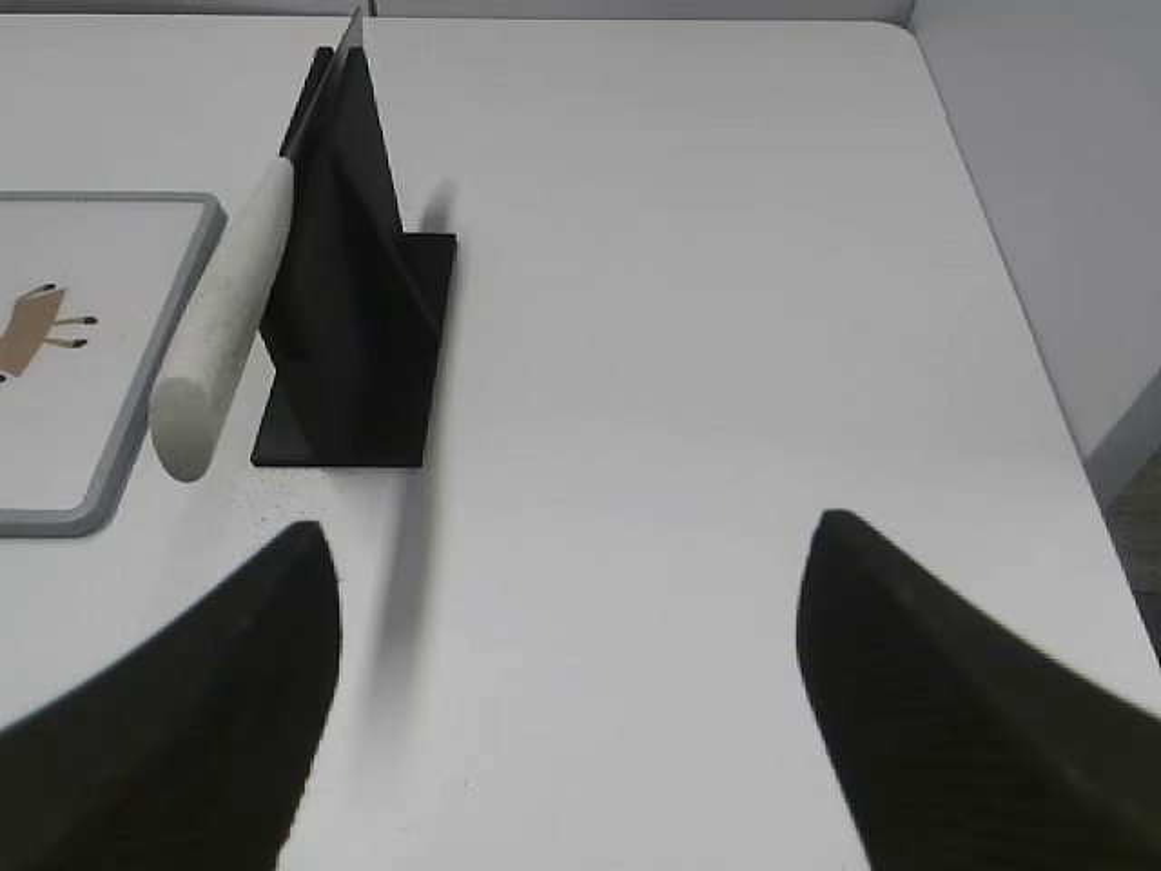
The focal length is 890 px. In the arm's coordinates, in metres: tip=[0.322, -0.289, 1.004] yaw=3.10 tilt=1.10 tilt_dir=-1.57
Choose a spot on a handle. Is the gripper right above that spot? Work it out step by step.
Handle: at (211, 343)
Spot straight below the gripper: below the picture
Offset right in the picture ≈ -0.111 m
Offset up in the picture ≈ 0.123 m
Picture right, in the arm's axes = (cos(yaw), sin(yaw)) = (cos(3.10), sin(3.10)) = (-0.999, 0.042)
Picture up, in the arm's axes = (-sin(yaw), cos(yaw)) = (-0.042, -0.999)
Move = offset right × picture right + offset up × picture up = -0.111 × (-0.999, 0.042) + 0.123 × (-0.042, -0.999) = (0.106, -0.128) m
Target = tip + move = (0.322, -0.289) + (0.106, -0.128) = (0.428, -0.417) m
Length of the move = √(0.106² + (-0.128)²) = 0.166 m
Lined up (within 0.02 m)? 0.166 ≥ 0.02, so no
